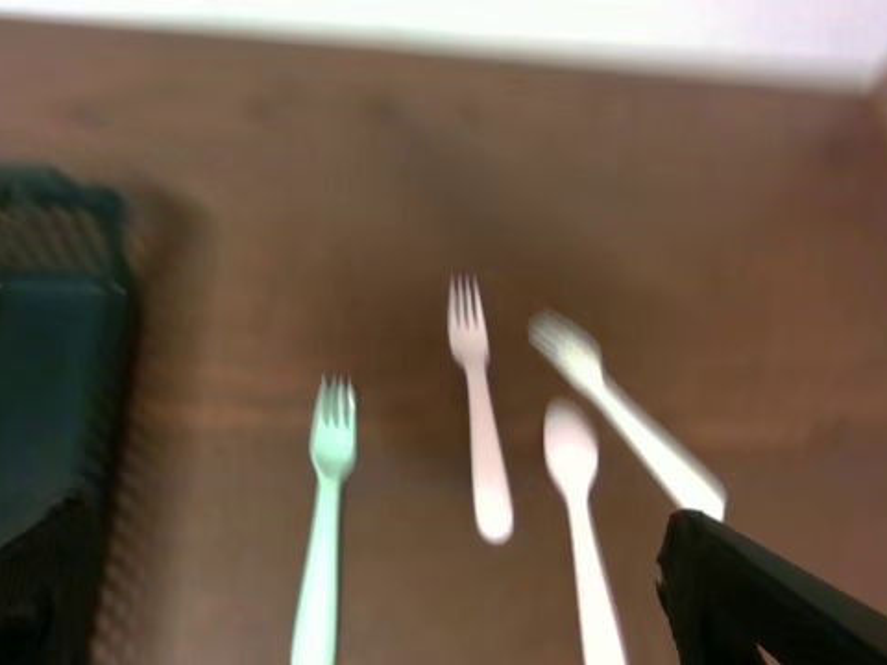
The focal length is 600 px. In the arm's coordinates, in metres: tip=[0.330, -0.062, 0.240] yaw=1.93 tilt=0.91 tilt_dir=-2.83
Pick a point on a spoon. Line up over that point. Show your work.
Spoon: pixel (571, 449)
Where the gripper would land: (346, 611)
Offset right in the image: about 0.134 m
Offset up in the image: about 0.092 m
Image right, in the arm's axes = (cos(yaw), sin(yaw)) = (cos(1.93), sin(1.93)) = (-0.352, 0.936)
Image up, in the arm's axes = (-sin(yaw), cos(yaw)) = (-0.936, -0.352)
Move = offset right * image right + offset up * image up = 0.134 * (-0.352, 0.936) + 0.092 * (-0.936, -0.352) = (-0.133, 0.093) m
Goal = tip + move = (0.330, -0.062) + (-0.133, 0.093) = (0.197, 0.031) m
Distance to move = sqrt((-0.133)^2 + 0.093^2) = 0.162 m
Already lined up (within 0.02 m)? 0.162 >= 0.02, so no
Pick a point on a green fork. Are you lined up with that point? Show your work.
Green fork: pixel (333, 427)
Where the gripper would land: (346, 611)
Offset right in the image: about -0.011 m
Offset up in the image: about 0.100 m
Image right, in the arm's axes = (cos(yaw), sin(yaw)) = (cos(1.93), sin(1.93)) = (-0.352, 0.936)
Image up, in the arm's axes = (-sin(yaw), cos(yaw)) = (-0.936, -0.352)
Move = offset right * image right + offset up * image up = -0.011 * (-0.352, 0.936) + 0.100 * (-0.936, -0.352) = (-0.090, -0.045) m
Goal = tip + move = (0.330, -0.062) + (-0.090, -0.045) = (0.240, -0.107) m
Distance to move = sqrt((-0.090)^2 + (-0.045)^2) = 0.101 m
Lined up (within 0.02 m)? 0.101 >= 0.02, so no
